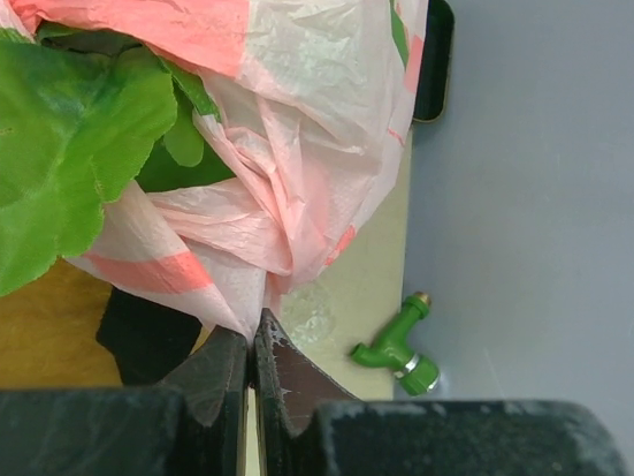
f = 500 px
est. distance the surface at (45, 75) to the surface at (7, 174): 2.3 cm
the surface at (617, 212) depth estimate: 38.5 cm
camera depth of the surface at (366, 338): 52.2 cm
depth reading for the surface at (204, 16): 10.8 cm
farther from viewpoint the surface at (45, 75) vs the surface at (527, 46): the surface at (527, 46)
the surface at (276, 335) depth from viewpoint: 11.4 cm
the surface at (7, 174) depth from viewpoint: 8.1 cm
